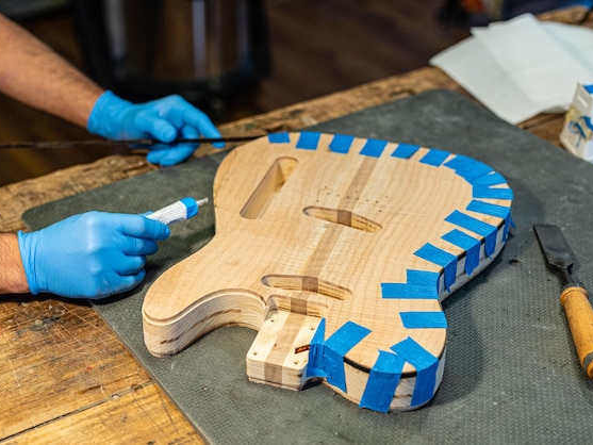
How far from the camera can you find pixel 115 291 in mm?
1065

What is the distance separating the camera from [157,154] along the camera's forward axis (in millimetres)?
1395

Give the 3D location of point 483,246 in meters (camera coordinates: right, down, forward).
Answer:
(0.26, 0.03, 1.08)

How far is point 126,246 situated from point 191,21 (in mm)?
1993

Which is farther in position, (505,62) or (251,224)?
(505,62)

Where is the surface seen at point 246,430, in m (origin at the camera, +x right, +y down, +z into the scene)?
(-0.06, 0.24, 0.87)

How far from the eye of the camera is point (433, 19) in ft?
12.0

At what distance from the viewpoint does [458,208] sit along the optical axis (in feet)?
3.72

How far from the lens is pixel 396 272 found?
1.01m

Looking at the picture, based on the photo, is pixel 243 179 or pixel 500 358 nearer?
pixel 500 358

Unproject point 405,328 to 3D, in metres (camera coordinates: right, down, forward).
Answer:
(0.13, 0.13, 0.92)

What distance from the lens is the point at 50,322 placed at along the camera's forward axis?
3.44ft

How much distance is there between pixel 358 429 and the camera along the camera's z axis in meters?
0.88

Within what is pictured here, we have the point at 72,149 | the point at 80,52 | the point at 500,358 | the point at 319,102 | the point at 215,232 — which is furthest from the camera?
the point at 80,52

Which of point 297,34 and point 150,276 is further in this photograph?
point 297,34

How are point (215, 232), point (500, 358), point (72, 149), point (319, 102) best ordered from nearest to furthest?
1. point (500, 358)
2. point (215, 232)
3. point (319, 102)
4. point (72, 149)

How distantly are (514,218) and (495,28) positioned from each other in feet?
2.42

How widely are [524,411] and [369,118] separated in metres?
0.76

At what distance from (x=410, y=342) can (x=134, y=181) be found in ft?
2.11

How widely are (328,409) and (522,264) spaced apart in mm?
412

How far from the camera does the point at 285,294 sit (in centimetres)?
98

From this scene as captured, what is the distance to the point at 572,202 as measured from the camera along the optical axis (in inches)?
50.3

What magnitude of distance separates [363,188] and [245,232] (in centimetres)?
21
